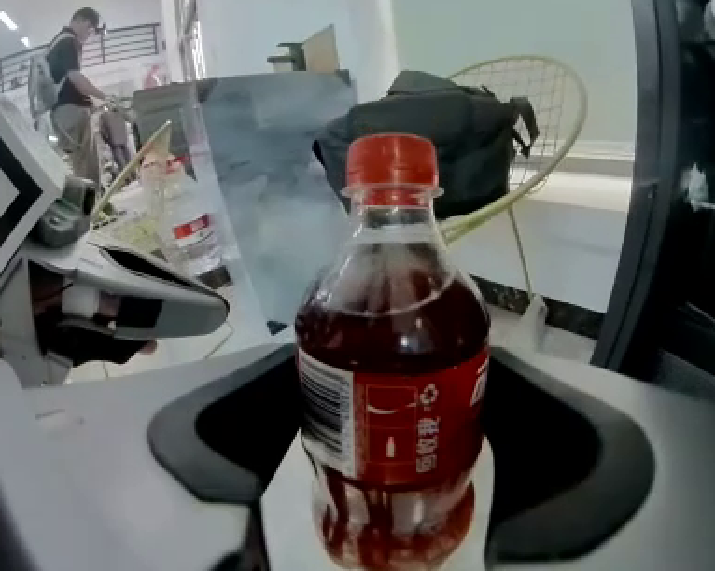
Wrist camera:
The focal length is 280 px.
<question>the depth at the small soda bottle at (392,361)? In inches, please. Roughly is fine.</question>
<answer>approx. 3 inches</answer>
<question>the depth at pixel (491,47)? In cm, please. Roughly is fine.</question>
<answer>approx. 59 centimetres</answer>
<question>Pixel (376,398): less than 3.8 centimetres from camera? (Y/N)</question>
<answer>N</answer>
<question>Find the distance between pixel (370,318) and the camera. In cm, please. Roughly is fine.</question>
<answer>approx. 8 centimetres</answer>
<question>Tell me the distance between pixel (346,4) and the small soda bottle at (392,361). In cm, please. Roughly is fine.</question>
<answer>approx. 112 centimetres</answer>
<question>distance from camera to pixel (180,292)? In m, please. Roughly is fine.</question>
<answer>approx. 0.17 metres</answer>
